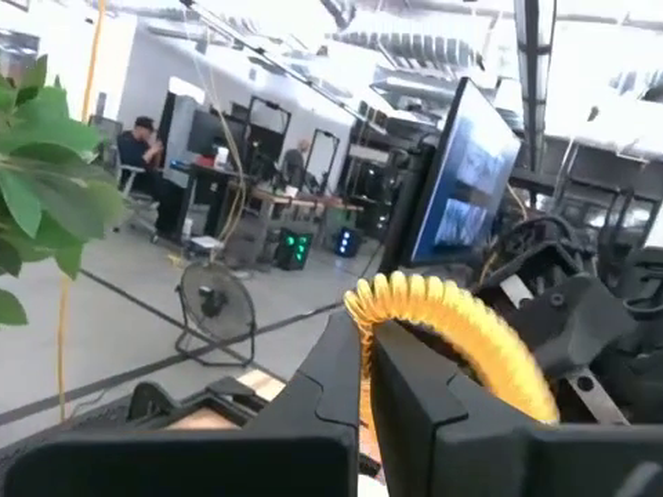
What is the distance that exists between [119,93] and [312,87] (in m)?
2.086

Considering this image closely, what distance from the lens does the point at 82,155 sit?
0.204 metres

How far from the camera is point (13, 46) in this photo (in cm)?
388.5

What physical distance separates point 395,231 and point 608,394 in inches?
33.54

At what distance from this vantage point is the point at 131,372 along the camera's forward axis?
7.685ft

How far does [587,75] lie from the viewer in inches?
149.80

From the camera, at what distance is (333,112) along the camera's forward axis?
508.7 cm

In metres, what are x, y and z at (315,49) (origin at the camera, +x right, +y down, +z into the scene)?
(-0.180, -2.216, 4.970)

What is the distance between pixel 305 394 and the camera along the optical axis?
0.067m

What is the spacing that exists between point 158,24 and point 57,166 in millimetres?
5355

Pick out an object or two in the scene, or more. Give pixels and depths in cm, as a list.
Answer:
- orange spring keychain (452, 338): 10.1 cm

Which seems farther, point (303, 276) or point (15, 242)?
point (303, 276)

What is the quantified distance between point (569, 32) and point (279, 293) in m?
3.273

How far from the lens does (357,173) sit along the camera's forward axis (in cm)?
518.6

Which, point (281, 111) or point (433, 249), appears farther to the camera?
point (281, 111)

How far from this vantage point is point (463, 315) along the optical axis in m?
0.101

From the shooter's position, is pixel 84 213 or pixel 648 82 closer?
pixel 84 213

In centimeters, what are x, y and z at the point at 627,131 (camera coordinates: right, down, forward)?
(277.0, -109.1, 424.5)
